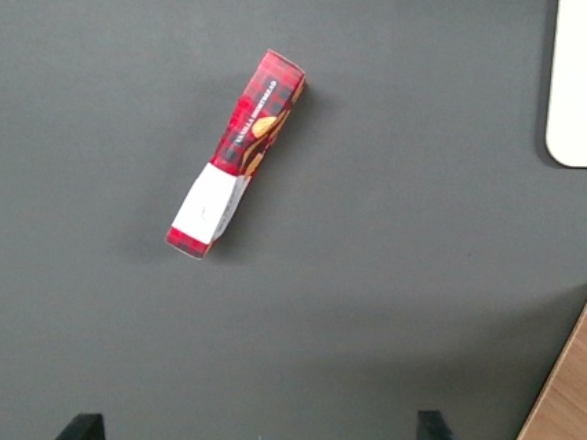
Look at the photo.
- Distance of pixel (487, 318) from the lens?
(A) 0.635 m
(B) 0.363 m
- A
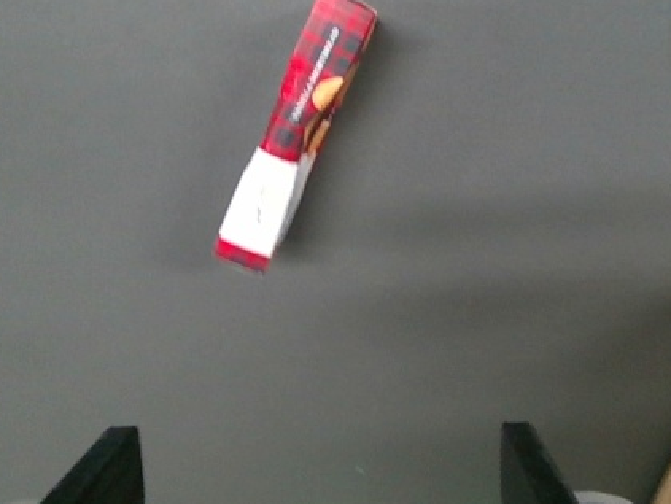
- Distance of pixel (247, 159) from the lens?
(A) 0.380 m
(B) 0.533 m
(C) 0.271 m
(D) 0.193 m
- B
